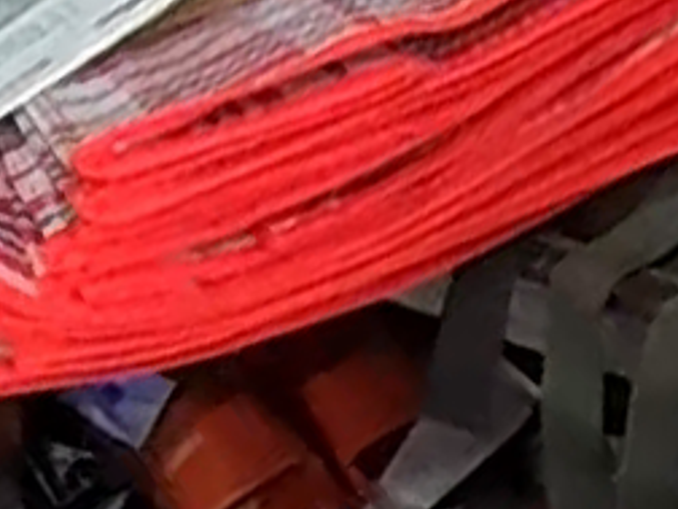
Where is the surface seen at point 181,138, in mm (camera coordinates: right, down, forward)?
(-44, -33, 465)

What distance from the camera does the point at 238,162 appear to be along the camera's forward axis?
0.476 meters

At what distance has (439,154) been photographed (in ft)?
1.669

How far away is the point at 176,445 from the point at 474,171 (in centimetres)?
66.2

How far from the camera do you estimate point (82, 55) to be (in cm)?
56.0

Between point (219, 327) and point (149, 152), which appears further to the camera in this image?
point (219, 327)

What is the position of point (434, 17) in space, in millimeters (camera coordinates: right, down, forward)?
(28, -70, 483)

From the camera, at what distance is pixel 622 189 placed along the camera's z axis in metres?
0.548

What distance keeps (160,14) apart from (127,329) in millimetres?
118

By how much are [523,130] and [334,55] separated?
0.076m

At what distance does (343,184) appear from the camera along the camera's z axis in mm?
500

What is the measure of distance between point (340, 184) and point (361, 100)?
3.0cm

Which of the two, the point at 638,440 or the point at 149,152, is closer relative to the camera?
the point at 149,152

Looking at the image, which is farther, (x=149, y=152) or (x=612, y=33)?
(x=612, y=33)

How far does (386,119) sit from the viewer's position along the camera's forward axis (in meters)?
0.491

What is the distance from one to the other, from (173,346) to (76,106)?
8.1 centimetres

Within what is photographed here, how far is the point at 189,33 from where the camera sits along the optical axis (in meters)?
0.556

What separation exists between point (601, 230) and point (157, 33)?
0.164 metres

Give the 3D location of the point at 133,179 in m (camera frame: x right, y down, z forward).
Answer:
(-0.058, -0.021, 0.465)

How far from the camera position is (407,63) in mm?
484

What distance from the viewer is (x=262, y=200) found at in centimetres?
49.1
